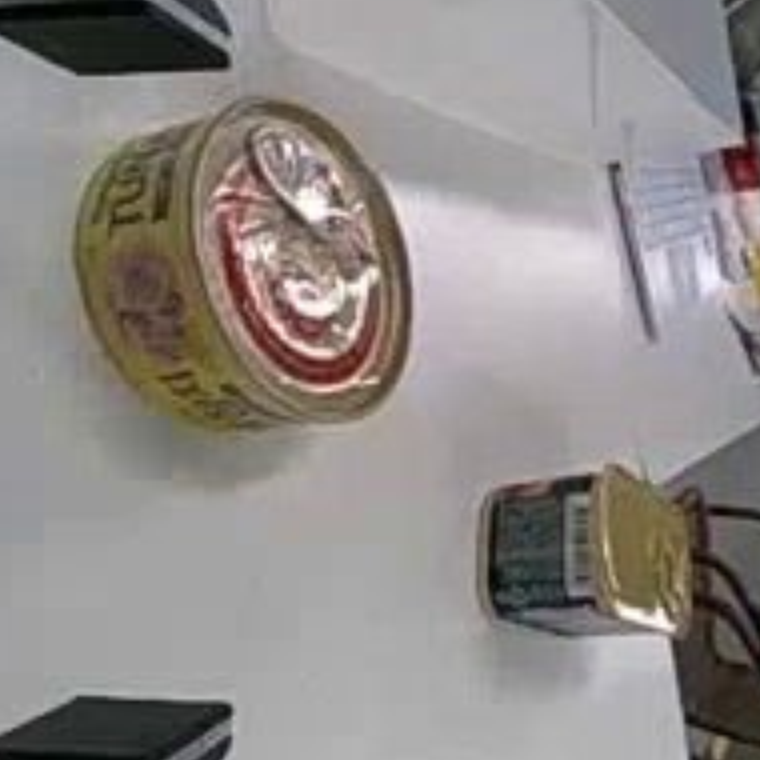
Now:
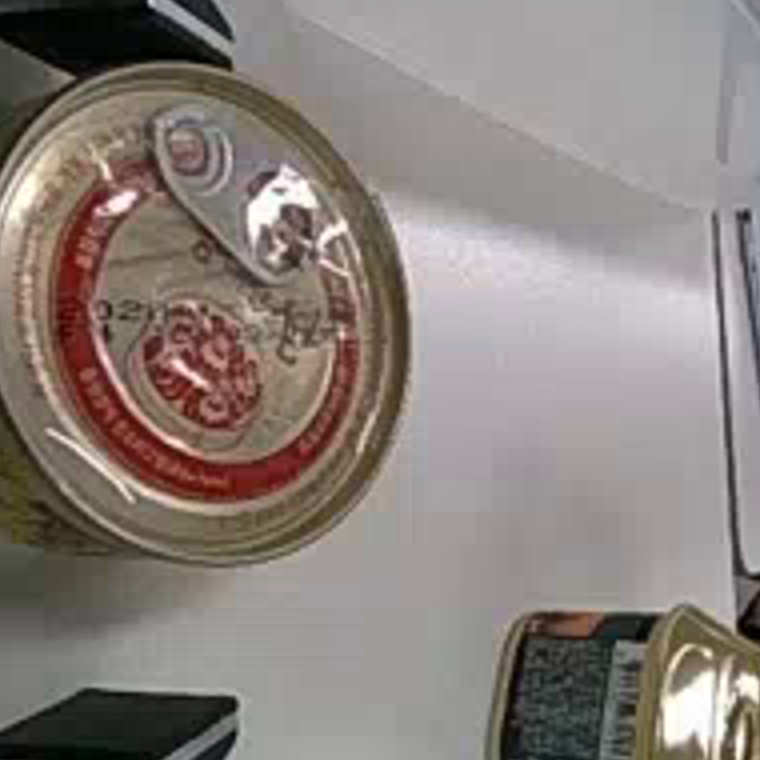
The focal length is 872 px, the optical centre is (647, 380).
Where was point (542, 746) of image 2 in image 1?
[520, 577]
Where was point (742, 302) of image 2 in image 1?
[621, 243]
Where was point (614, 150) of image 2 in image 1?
[515, 121]
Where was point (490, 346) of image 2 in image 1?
[442, 284]
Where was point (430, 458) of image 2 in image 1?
[412, 370]
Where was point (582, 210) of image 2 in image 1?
[493, 172]
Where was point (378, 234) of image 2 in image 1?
[383, 207]
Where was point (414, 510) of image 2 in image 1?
[407, 409]
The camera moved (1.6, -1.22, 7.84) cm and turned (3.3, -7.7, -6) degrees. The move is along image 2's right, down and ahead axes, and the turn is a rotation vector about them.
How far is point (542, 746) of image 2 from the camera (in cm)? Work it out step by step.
Match in image 1: (520, 577)
Lens distortion: small
With the camera's turn undone = (520, 577) rotated by (-3.3, 7.7, 6) degrees = (614, 619)
Disparity in y = 619 − 746 = -127 px
Pixels from centre = 619 − 380 = 239 px
Depth = (focal length × move down − pixels from centre × move ahead) / disparity = (872 × (-1.22) − 239 × 7.84) / (-127) = (-1063.84 − 1873.76) / (-127) = -2937.6 / (-127) = 23.1 cm
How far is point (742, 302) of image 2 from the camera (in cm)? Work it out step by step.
Match in image 1: (621, 243)
Lens distortion: small
With the camera's turn undone = (621, 243) rotated by (-3.3, 7.7, 6) degrees = (750, 298)
Disparity in x = 750 − 742 = 8 px, too small to triangulate
Depth by eye ≈ 78.7 cm
